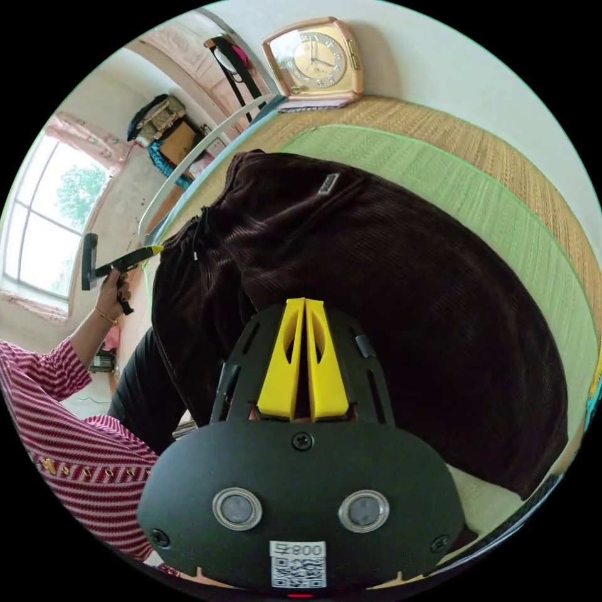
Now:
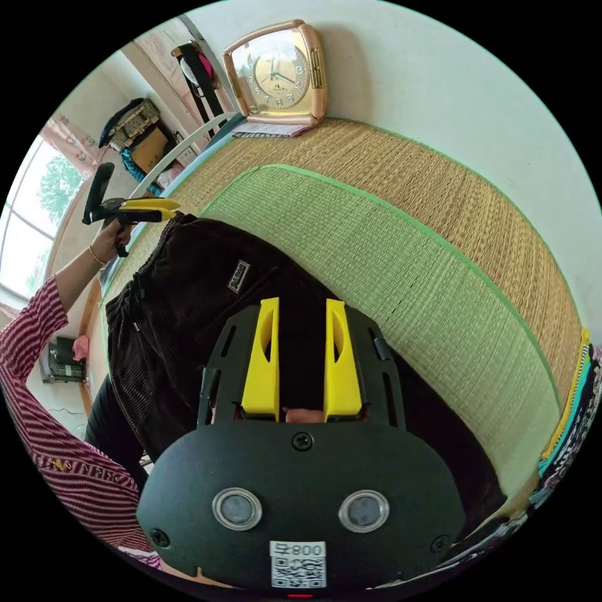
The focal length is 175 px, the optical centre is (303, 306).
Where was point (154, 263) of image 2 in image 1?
[225, 195]
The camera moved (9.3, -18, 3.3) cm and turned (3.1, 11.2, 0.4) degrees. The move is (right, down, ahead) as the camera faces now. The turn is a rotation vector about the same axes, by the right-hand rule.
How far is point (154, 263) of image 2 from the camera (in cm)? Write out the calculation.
Same point in image 1: (225, 195)
Lens distortion: too large to triangulate
Depth ≈ 36.3 cm
